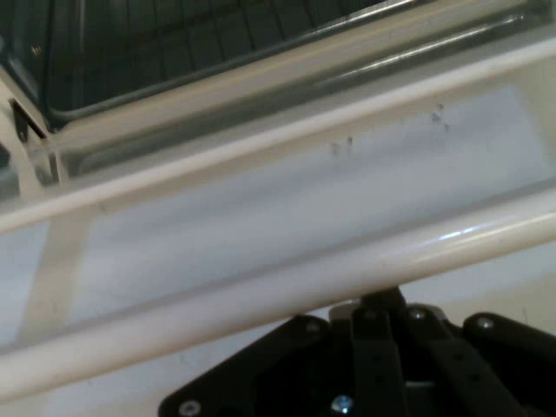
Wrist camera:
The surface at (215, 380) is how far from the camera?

~11.0 cm

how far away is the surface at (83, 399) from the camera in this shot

~31.7 cm

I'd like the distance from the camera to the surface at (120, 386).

~31.7 cm

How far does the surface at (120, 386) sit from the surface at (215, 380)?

~23.3 cm

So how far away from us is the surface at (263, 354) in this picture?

~12.0 cm

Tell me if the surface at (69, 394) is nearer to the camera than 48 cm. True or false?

true

